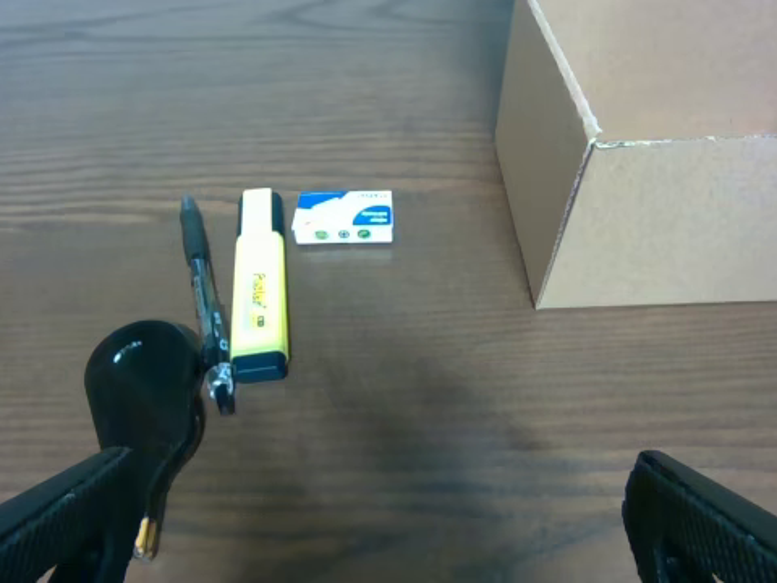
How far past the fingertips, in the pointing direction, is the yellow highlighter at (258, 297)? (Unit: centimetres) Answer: around 15.0 centimetres
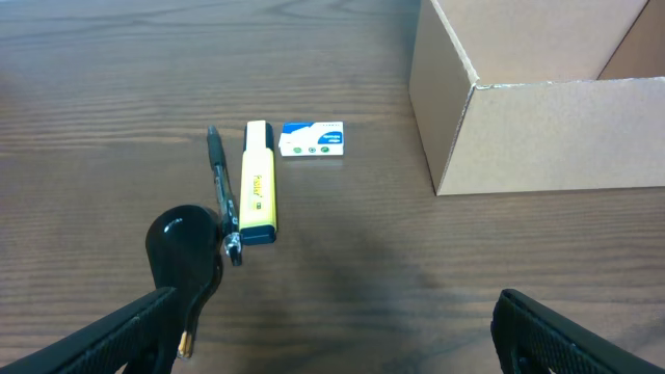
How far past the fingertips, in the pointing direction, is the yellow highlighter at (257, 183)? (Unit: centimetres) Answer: around 15.6 centimetres
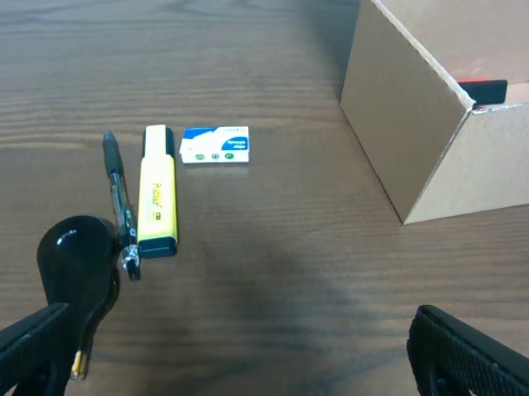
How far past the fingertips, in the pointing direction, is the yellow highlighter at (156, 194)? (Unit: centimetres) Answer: around 15.5 centimetres
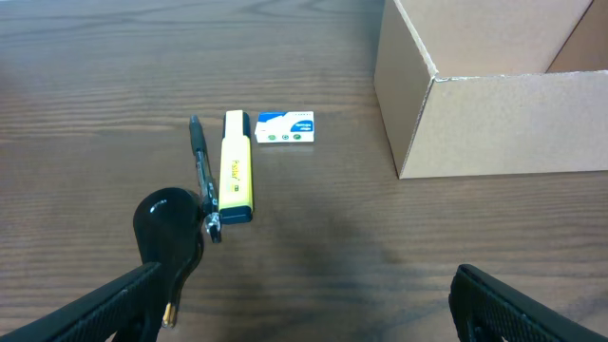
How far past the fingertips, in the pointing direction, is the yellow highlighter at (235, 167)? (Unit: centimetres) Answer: around 15.6 centimetres
